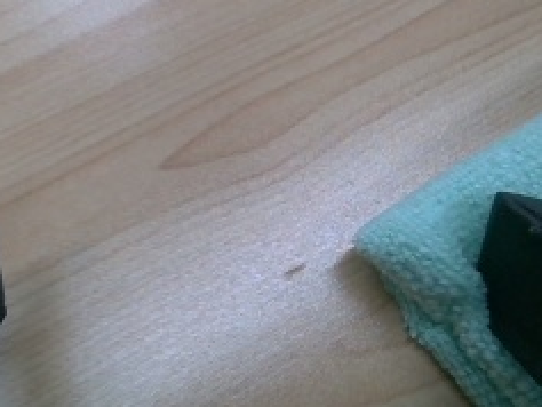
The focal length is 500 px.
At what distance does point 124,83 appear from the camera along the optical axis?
12.3cm

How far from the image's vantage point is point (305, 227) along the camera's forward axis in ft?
0.366

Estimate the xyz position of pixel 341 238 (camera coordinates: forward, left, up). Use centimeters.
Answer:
(11.2, -1.5, -0.8)

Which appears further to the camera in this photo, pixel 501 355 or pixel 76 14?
pixel 76 14

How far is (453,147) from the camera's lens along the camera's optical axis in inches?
4.93

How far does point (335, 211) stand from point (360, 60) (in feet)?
0.146

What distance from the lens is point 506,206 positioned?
88 mm

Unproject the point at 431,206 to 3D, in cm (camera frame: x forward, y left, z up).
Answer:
(9.7, -2.9, -0.1)

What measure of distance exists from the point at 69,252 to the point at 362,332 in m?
0.064

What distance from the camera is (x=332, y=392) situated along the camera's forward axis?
0.319 ft

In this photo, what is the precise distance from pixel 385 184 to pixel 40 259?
0.260ft

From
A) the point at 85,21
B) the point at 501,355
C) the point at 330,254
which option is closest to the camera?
the point at 501,355

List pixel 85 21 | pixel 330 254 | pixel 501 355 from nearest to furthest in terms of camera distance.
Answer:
1. pixel 501 355
2. pixel 330 254
3. pixel 85 21

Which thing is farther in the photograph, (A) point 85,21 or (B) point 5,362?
(A) point 85,21

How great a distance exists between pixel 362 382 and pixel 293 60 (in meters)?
0.080

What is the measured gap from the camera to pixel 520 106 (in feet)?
0.436

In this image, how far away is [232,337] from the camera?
0.099 meters

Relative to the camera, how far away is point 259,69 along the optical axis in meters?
0.129

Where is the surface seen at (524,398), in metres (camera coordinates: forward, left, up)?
(0.086, -0.041, -0.032)

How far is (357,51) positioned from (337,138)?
1.12 inches

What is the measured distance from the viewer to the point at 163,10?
0.135m

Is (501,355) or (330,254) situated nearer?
(501,355)
